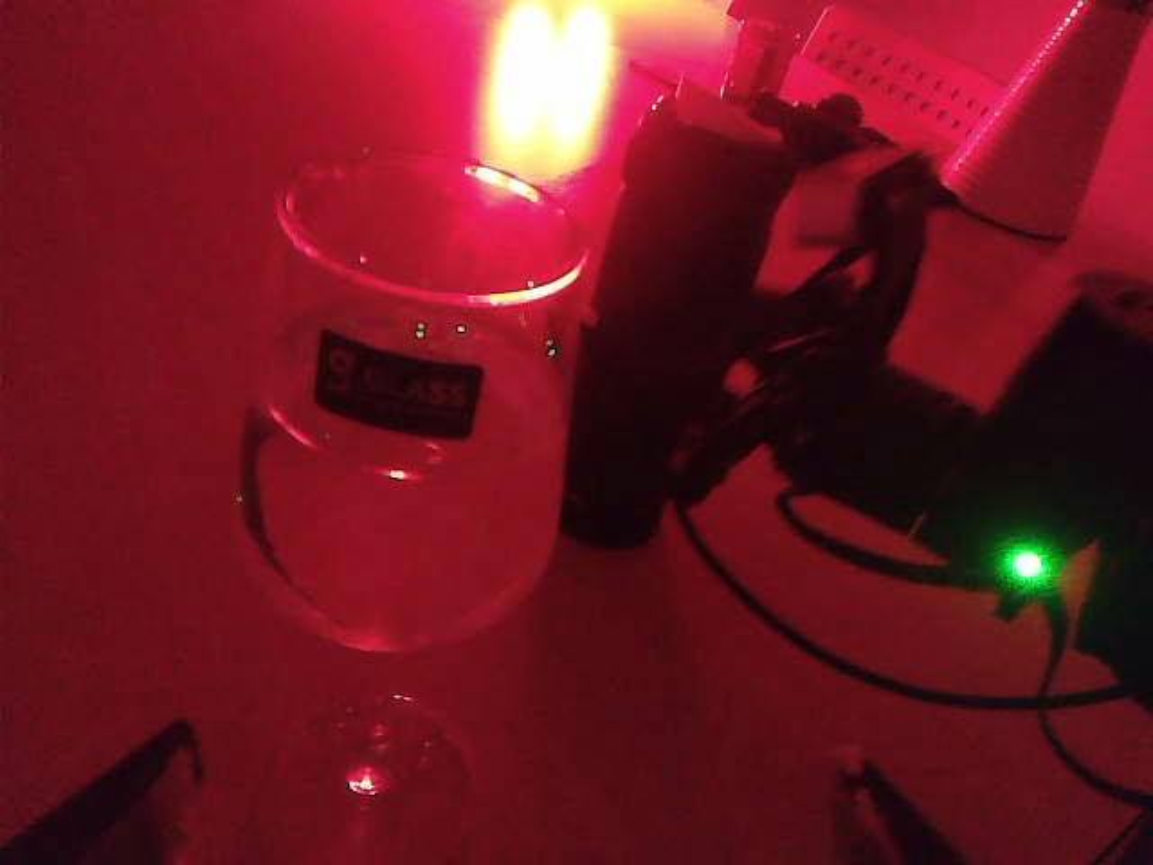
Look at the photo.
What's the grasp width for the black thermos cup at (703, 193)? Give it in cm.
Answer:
Approx. 6.4 centimeters
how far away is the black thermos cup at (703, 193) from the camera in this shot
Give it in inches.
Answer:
Approx. 12.0 inches
